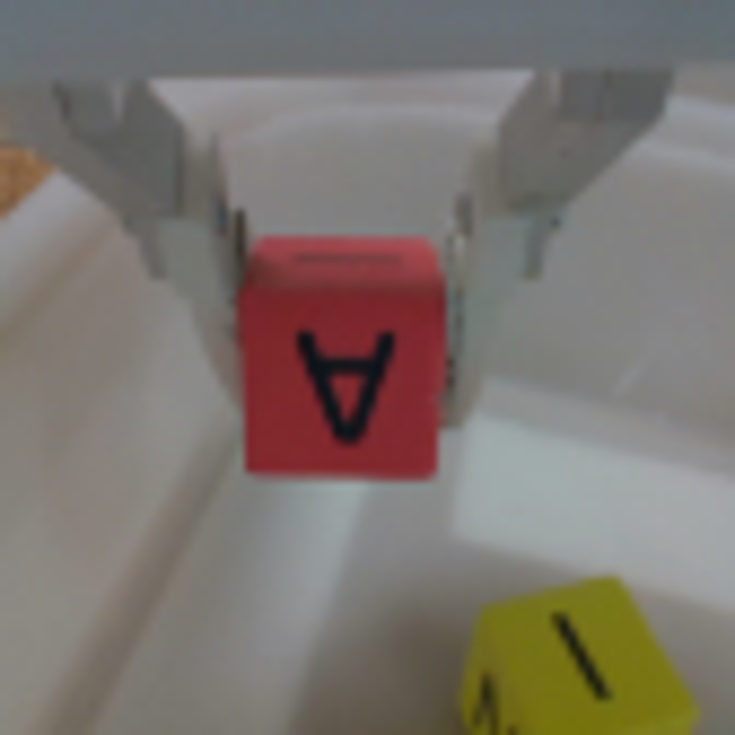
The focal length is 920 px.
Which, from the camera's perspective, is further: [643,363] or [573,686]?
[643,363]

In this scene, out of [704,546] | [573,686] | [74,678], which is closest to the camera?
[573,686]

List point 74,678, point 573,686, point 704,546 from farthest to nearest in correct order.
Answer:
point 704,546 → point 74,678 → point 573,686

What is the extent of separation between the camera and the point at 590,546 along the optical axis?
0.260 m

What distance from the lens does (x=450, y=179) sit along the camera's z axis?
272 millimetres

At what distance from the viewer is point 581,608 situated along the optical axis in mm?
193

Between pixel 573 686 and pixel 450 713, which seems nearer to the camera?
pixel 573 686

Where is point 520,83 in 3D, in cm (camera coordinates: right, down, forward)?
(4.1, -8.2, 26.3)

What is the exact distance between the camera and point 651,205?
26.7 centimetres

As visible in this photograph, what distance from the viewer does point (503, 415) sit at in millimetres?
297

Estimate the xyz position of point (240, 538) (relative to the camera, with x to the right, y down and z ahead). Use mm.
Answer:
(-37, 46, 252)

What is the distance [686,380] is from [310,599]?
14.1cm

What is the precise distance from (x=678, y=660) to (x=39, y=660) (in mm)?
154

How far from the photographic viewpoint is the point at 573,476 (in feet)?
0.919

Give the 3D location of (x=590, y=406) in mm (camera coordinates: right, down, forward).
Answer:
(71, 12, 305)

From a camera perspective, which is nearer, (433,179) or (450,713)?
(450,713)

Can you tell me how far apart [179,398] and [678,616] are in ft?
0.480

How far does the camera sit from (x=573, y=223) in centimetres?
27.5

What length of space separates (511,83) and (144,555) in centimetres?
16.6

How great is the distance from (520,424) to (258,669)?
0.383ft

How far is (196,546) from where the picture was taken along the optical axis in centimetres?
24.9

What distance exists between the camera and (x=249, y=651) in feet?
0.746
